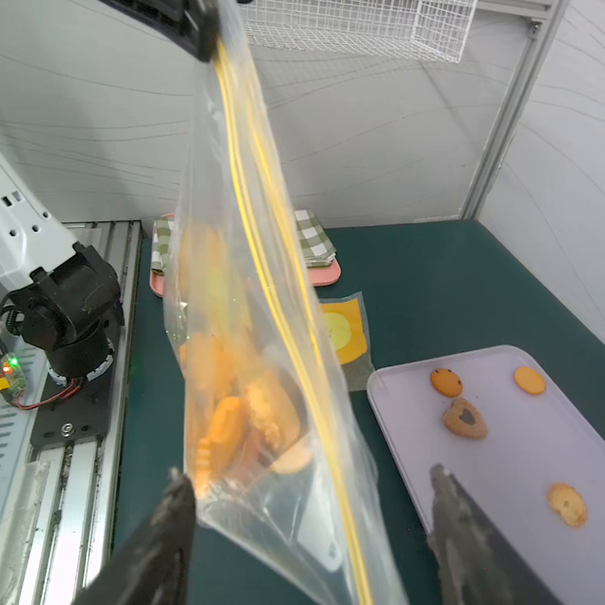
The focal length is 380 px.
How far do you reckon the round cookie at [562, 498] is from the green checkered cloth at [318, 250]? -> Between the round cookie at [562, 498] and the green checkered cloth at [318, 250], the distance is 461 mm.
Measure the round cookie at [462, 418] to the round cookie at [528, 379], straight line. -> Between the round cookie at [462, 418] and the round cookie at [528, 379], the distance is 138 mm.
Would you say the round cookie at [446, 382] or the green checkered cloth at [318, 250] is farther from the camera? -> Of the round cookie at [446, 382] and the green checkered cloth at [318, 250], the one farther from the camera is the green checkered cloth.
